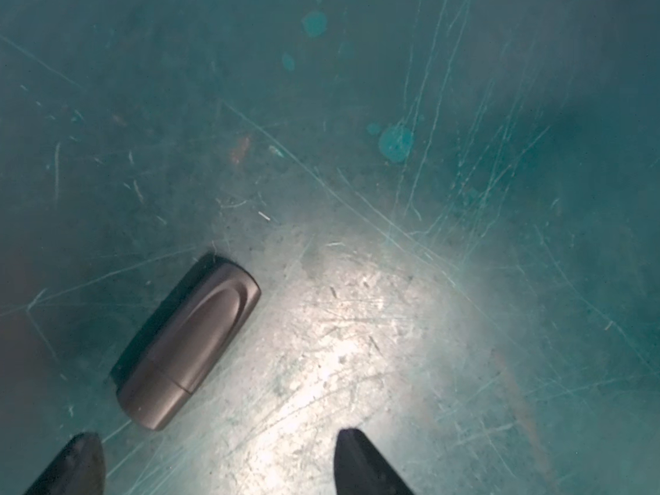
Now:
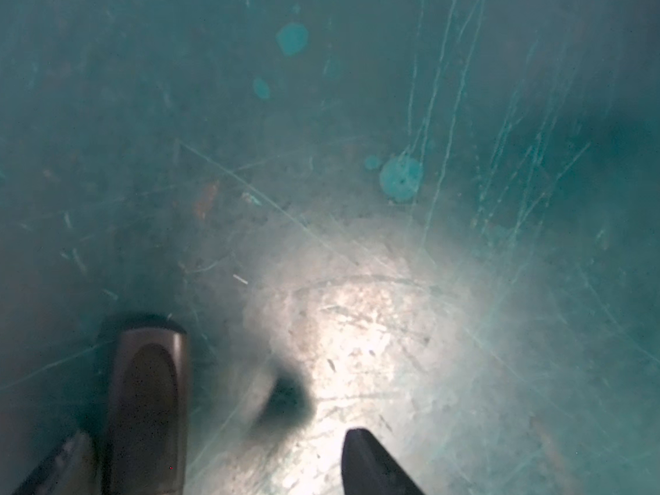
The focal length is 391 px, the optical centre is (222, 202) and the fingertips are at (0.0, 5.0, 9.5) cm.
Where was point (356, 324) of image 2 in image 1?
[354, 260]
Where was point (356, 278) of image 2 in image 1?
[356, 223]
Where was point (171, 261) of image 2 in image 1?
[210, 197]
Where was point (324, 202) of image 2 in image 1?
[333, 159]
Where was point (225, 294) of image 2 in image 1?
[252, 226]
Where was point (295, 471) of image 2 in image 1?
[300, 376]
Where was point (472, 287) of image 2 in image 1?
[449, 238]
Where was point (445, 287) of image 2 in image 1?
[427, 235]
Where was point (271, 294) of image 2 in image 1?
[288, 230]
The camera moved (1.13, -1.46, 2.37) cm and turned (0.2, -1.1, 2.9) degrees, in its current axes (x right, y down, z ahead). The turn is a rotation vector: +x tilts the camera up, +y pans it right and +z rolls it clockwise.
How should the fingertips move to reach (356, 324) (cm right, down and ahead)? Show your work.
Same point in image 1: (354, 260)
Lens distortion: small
With the camera's turn undone = (354, 260) rotated by (-0.2, 1.1, -2.9) degrees = (365, 255)
Parallax in y = 255 − 324 = -69 px
Pixels from centre = 255 − 202 = 53 px
Depth = (focal length × move down − pixels from centre × move ahead) ÷ parallax = (391 × (-1.46) − 53 × 2.37) ÷ (-69) = (-570.86 − 125.61) ÷ (-69) = -696.47 ÷ (-69) = 10.1 cm
Right of the camera ≈ 3.5 cm
Down from the camera ≈ 3.0 cm
Offset = (right, down, depth) − fingertips = (3.5, 3.0, 10.1) − (0.0, 5.0, 9.5) = (3.5, -2.0, 0.6) cm
Between the fingers? maybe
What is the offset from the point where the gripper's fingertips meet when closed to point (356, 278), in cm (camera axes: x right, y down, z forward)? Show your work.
Same point in image 1: (356, 223)
Lens distortion: small
With the camera's turn undone = (356, 223) rotated by (-0.2, 1.1, -2.9) degrees = (365, 217)
Parallax in y = 217 − 278 = -61 px
Pixels from centre = 217 − 202 = 15 px
Depth = (focal length × move down − pixels from centre × move ahead) ÷ parallax = (391 × (-1.46) − 15 × 2.37) ÷ (-61) = (-570.86 − 35.55) ÷ (-61) = -606.41 ÷ (-61) = 9.9 cm
Right of the camera = (x − centre x) × depth ÷ focal length = (356 − 222) × 9.9 ÷ 391 = 3.4 cm
Down from the camera = (y − centre y) × depth ÷ focal length = (278 − 202) × 9.9 ÷ 391 = 1.9 cm
Offset = (right, down, depth) − fingertips = (3.4, 1.9, 9.9) − (0.0, 5.0, 9.5) = (3.4, -3.1, 0.4) cm
Between the fingers? no
